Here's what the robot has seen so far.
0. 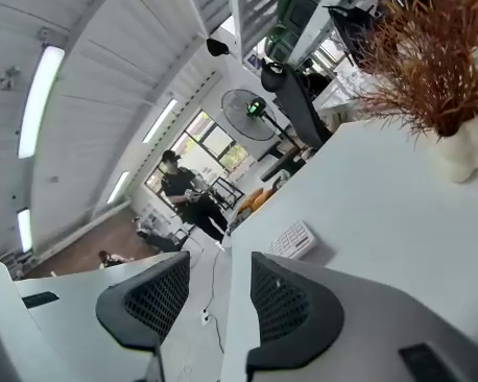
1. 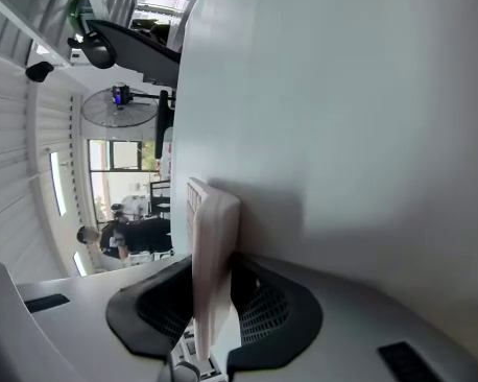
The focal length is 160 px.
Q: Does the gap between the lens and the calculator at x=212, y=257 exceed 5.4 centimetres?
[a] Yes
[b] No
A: a
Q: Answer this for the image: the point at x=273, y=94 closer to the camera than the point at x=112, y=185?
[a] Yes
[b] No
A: a
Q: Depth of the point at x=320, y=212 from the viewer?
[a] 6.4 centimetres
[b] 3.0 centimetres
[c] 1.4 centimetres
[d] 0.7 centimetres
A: a
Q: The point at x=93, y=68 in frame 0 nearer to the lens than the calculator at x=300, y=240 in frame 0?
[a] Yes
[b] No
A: b
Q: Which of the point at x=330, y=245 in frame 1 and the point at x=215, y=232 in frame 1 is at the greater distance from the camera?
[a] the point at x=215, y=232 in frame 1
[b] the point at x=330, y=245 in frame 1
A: a
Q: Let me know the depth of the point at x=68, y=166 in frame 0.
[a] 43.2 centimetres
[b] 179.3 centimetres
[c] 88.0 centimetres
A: b
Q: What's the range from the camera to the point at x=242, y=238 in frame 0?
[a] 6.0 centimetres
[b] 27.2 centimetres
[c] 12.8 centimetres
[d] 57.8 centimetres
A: d
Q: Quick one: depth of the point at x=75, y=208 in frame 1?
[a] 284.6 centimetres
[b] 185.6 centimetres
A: a
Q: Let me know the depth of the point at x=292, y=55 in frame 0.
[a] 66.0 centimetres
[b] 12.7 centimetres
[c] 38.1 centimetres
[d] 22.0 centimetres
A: a
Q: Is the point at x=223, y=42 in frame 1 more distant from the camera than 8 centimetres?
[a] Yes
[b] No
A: a
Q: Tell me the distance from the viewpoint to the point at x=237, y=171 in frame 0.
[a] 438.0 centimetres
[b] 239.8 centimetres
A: a
